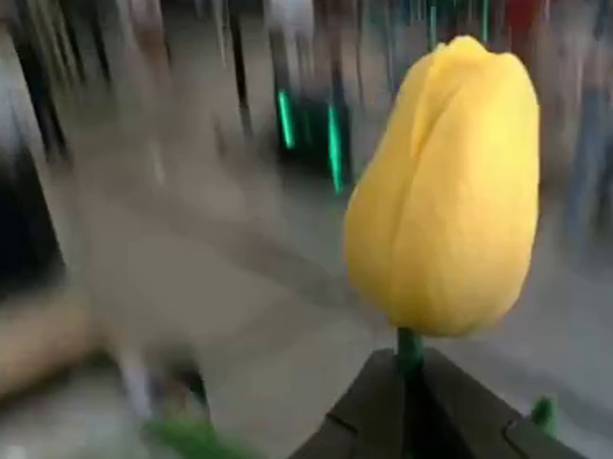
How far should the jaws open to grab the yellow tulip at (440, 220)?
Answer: It measures about 1.2 in.
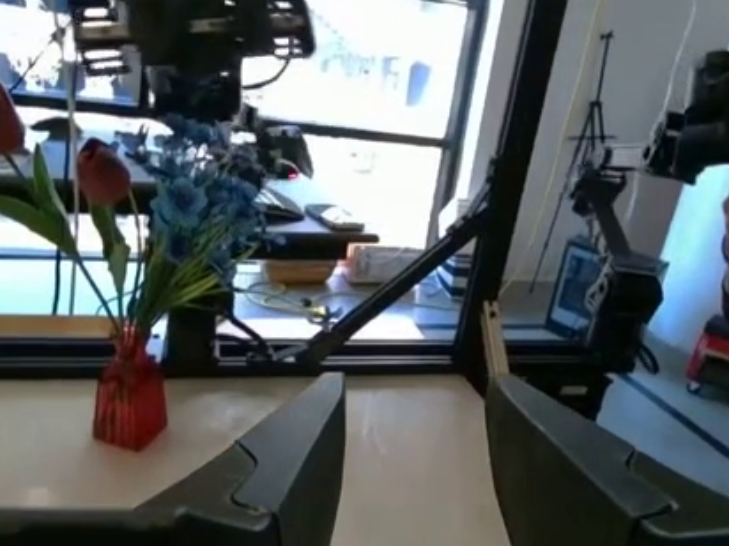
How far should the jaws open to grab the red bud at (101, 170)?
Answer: It measures about 1.3 in.
